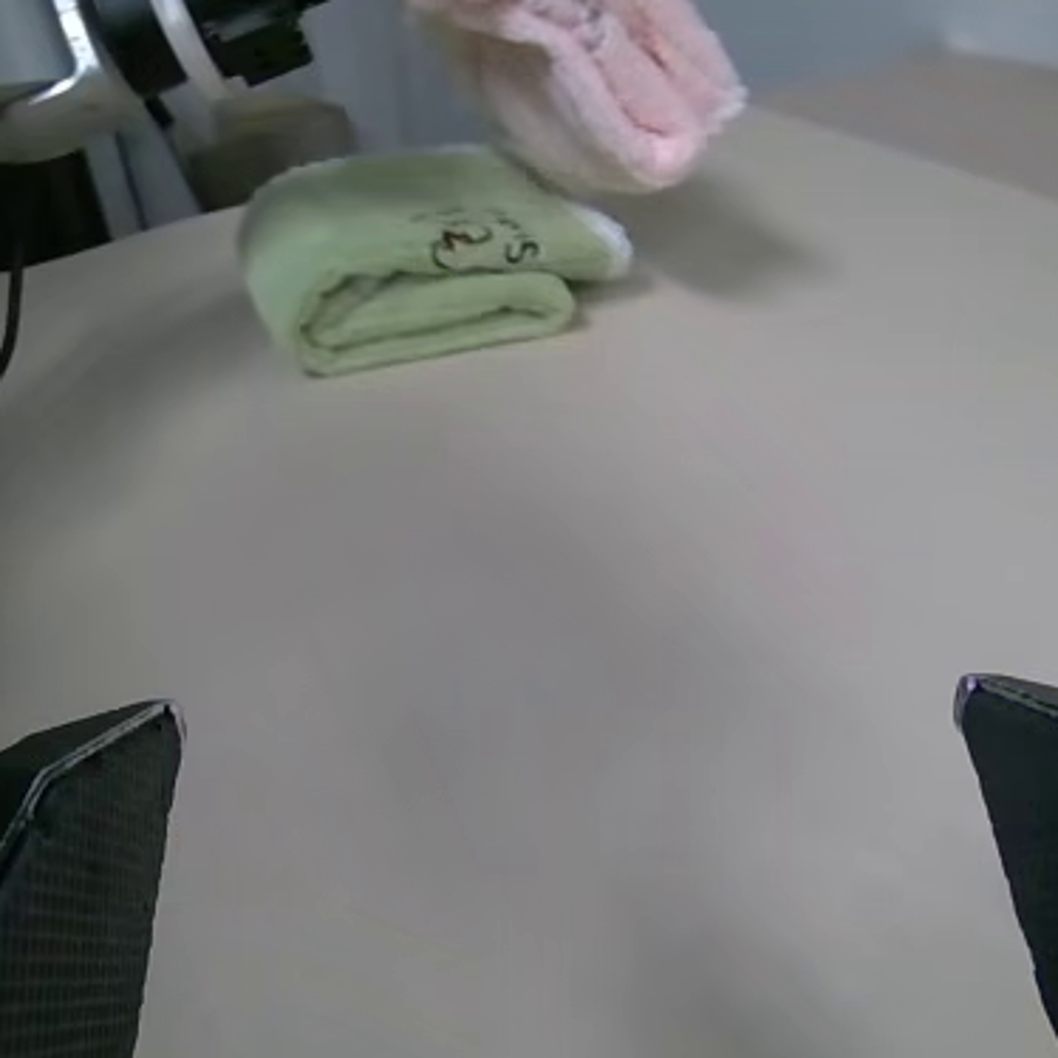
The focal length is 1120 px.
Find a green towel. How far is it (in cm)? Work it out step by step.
Pixel: (408, 256)
Endpoints: (247, 284), (603, 218)
Apparent size = sqrt((603 - 247)**2 + (284 - 218)**2) = 362 px
True size ~ 15.8 cm
Depth = focal length * true size / apparent size = 1120 * 15.8 / 362 = 48.9 cm
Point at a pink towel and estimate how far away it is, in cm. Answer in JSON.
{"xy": [609, 86], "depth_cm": 41.7}
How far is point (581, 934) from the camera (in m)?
0.237
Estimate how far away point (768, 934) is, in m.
0.230
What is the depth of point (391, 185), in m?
0.507
